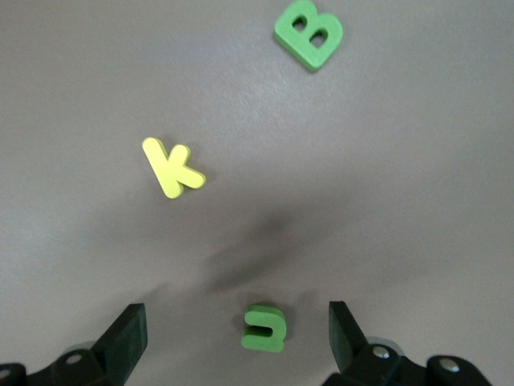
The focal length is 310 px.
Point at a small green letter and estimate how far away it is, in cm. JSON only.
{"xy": [265, 335], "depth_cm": 17.4}
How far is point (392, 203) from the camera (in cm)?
17.1
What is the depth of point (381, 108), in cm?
16.4
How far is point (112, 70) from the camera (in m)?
0.162
